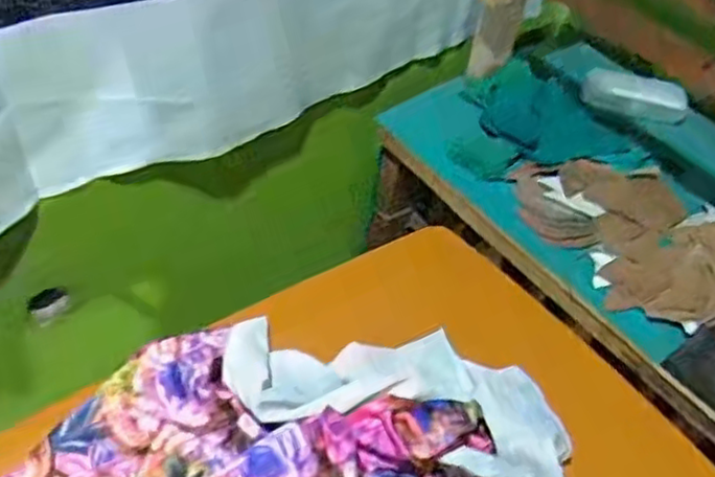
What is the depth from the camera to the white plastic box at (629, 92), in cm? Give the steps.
Opposite edges: (581, 84), (690, 109)
Physical size across the line of sight ≈ 17.7 cm
Size in pixels = √((690 − 581)² + (109 − 84)²) = 112 px
Focal length ≈ 700 px
Depth = focal length × physical size / size in pixels = 700 × 17.7 / 112 = 110.6 cm
